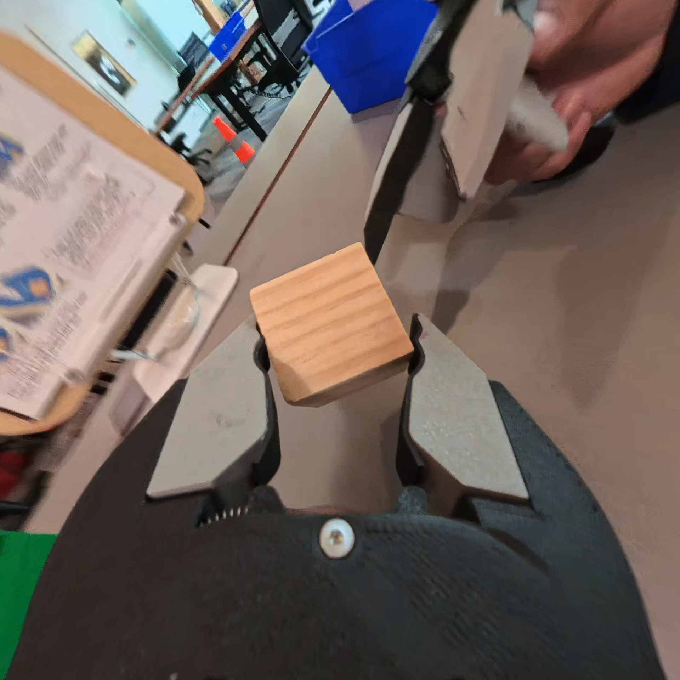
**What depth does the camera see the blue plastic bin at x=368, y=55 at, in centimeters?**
35 cm.

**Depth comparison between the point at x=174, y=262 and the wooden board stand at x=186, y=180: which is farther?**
The point at x=174, y=262.

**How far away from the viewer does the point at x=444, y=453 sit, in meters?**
0.07 m.

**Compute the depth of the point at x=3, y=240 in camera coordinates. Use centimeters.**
27 cm.

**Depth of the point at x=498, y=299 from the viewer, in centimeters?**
19 cm.

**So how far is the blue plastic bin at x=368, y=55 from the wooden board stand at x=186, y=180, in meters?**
0.27 m.

